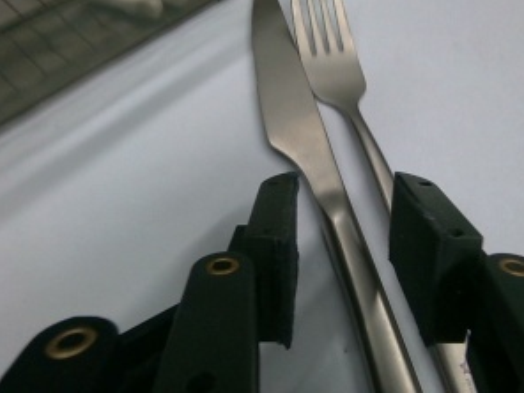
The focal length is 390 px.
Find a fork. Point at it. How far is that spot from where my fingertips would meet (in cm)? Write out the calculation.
Where the fingertips would meet: pixel (344, 206), depth ≈ 11.4 cm
Fork: pixel (328, 53), depth ≈ 16.0 cm
Forward = object depth − fingertip depth = 16.0 − 11.4 = 4.6 cm
Right of the fingertips ≈ -0.3 cm
Down from the fingertips ≈ -6.0 cm
Total distance = √(forward² + right² + down²) = √(4.6² + (-0.3)² + (-6.0)²) = 7.6 cm
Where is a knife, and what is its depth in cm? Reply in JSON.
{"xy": [294, 128], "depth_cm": 14.2}
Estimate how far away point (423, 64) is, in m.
0.163
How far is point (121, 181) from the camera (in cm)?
13.1
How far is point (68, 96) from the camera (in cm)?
14.5
